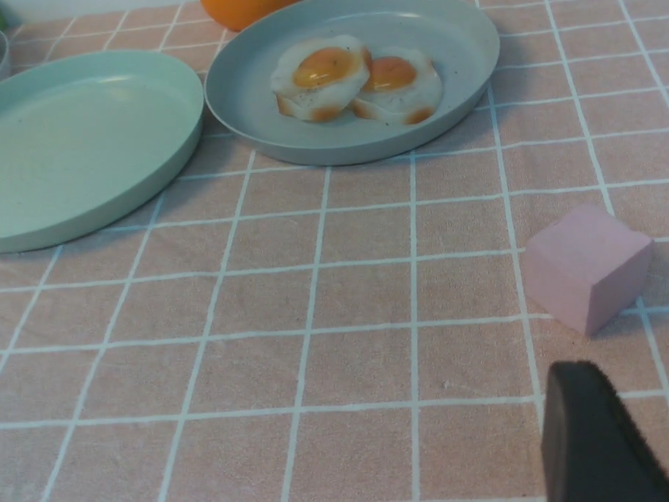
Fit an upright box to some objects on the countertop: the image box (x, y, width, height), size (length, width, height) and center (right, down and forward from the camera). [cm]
- pink cube: [522, 204, 131, 132], [3.7, 3.5, 3.6], [10.2, 1.1, 26.6] cm

